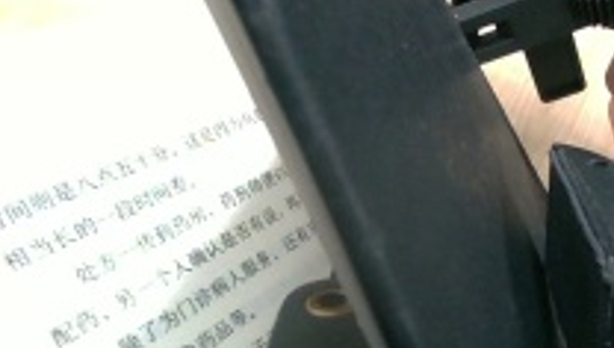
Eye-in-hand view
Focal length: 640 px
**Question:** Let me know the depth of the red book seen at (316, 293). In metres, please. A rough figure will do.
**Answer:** I can't spot any red book.

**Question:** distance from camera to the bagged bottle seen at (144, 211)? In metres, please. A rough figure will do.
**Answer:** The camera can't see the bagged bottle from here.

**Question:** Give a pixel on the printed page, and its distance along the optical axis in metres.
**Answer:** (107, 219), 0.21 m

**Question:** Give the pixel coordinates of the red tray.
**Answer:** I can't answer that: there isn't a red tray in the photo.

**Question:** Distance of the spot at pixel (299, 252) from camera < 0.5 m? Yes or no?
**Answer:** yes

